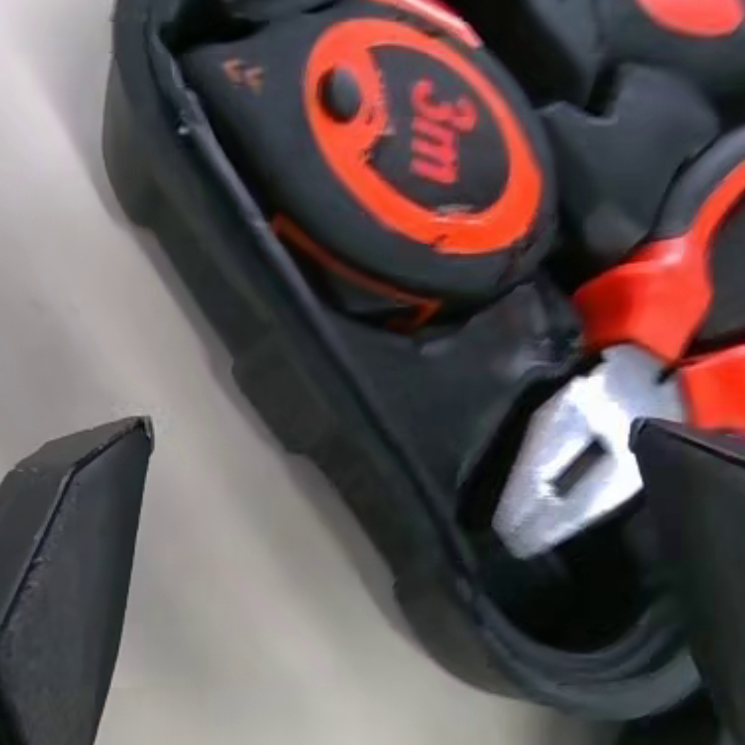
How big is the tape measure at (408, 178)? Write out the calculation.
True size ≈ 5.6 cm
Edge pixels: (309, 13), (483, 302)
Size in the image = √((483 − 309)² + (302 − 13)²) = 337 px
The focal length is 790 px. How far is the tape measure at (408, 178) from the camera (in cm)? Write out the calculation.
Depth = focal length × true size / size in the image = 790 × 5.6 / 337 = 13.1 cm
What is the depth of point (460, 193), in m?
0.130
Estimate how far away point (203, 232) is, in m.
0.111
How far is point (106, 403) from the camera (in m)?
0.121
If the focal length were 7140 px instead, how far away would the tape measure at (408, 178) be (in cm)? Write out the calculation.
Depth = focal length × true size / size in the image = 7140 × 5.6 / 337 = 118.6 cm
